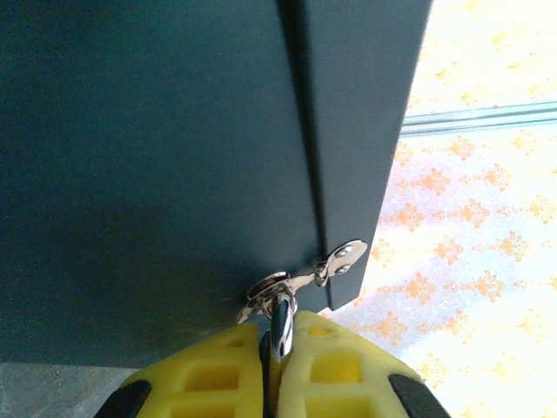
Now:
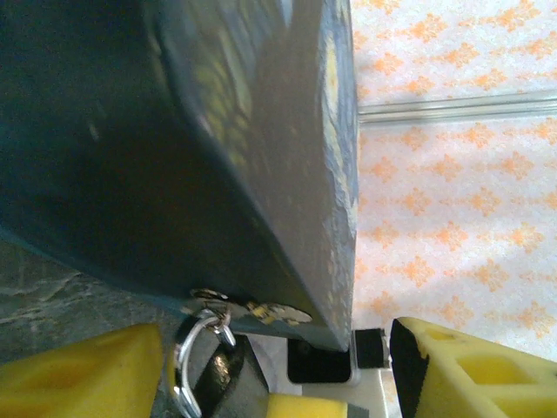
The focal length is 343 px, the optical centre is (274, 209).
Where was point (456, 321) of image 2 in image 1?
[392, 337]
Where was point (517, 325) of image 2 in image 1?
[445, 334]
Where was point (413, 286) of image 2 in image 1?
[351, 305]
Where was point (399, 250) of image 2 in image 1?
hidden
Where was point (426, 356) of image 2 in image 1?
on the gripper
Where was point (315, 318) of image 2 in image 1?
on the gripper
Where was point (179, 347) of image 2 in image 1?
moved
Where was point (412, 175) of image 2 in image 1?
hidden
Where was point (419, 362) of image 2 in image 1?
on the gripper
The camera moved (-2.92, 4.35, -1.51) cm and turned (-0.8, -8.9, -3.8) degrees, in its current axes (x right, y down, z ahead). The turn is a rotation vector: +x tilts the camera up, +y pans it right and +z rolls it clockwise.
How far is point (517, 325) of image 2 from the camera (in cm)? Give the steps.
Match in image 1: (445, 334)
Lens distortion: small
Corrected for the turn = (445, 334) rotated by (0.8, 8.9, 3.8) degrees = (507, 354)
Parallax in y = 354 - 325 = 29 px
Pixels from centre = 354 - 209 = 145 px
Depth = (focal length * move down - pixels from centre * move ahead) / parallax = (343 * 4.35 - 145 * (-1.51)) / 29 = (1492.05 - (-218.95)) / 29 = 1711 / 29 = 59.0 cm
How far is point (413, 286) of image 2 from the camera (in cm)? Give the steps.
Match in image 1: (351, 305)
Lens distortion: small
Corrected for the turn = (351, 305) rotated by (0.8, 8.9, 3.8) degrees = (402, 311)
Parallax in y = 311 - 286 = 25 px
Pixels from centre = 311 - 209 = 102 px
Depth = (focal length * move down - pixels from centre * move ahead) / parallax = (343 * 4.35 - 102 * (-1.51)) / 25 = (1492.05 - (-154.02)) / 25 = 1646.07 / 25 = 65.8 cm
